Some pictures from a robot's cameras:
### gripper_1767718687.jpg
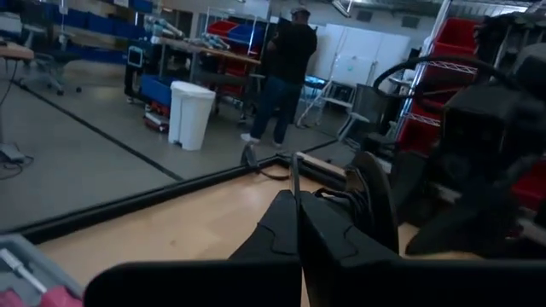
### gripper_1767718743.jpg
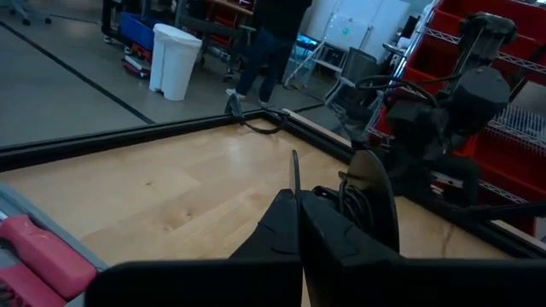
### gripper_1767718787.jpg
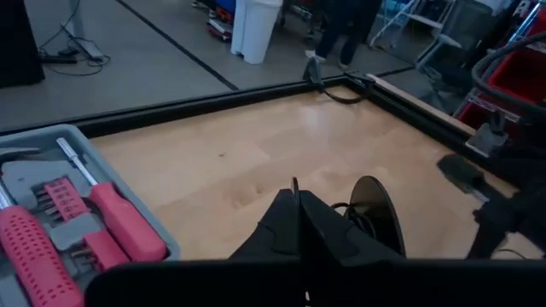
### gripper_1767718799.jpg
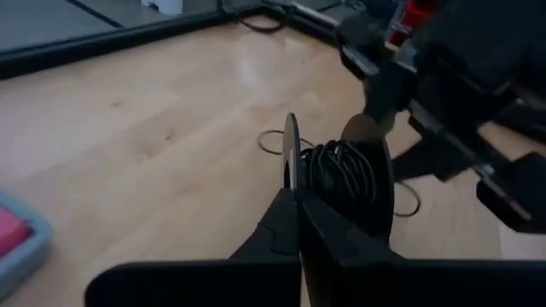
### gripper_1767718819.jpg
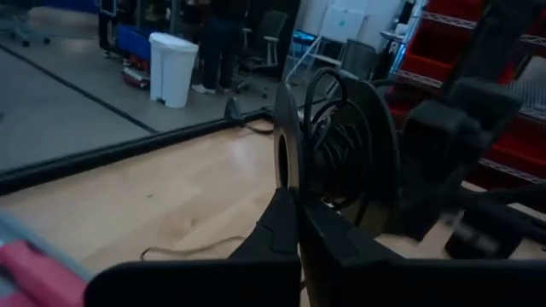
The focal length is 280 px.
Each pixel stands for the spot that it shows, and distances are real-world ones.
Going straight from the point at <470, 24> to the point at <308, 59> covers 12.2 feet.
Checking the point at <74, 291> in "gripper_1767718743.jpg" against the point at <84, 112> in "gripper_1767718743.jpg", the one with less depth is the point at <74, 291> in "gripper_1767718743.jpg".
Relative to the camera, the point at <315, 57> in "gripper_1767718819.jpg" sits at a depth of 16.1 feet.
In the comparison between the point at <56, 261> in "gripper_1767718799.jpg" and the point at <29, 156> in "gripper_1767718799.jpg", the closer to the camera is the point at <56, 261> in "gripper_1767718799.jpg".
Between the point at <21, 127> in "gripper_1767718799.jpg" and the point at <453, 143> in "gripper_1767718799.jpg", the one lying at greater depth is the point at <21, 127> in "gripper_1767718799.jpg".
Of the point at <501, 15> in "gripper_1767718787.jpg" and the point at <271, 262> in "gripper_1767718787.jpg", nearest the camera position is the point at <271, 262> in "gripper_1767718787.jpg".
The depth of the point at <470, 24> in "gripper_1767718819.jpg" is 4.8 feet.
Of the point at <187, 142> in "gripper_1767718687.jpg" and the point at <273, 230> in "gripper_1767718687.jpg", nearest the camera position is the point at <273, 230> in "gripper_1767718687.jpg".
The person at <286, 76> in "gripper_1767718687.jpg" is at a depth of 10.7 feet.
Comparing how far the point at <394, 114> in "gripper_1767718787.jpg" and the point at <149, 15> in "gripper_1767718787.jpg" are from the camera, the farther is the point at <149, 15> in "gripper_1767718787.jpg".
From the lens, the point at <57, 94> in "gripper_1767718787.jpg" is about 5.3 feet away.
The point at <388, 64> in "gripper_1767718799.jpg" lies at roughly 0.6 feet from the camera.
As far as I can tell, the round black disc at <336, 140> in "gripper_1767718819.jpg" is 0.4 feet from the camera.
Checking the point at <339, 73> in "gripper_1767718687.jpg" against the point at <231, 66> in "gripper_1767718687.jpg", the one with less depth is the point at <231, 66> in "gripper_1767718687.jpg".
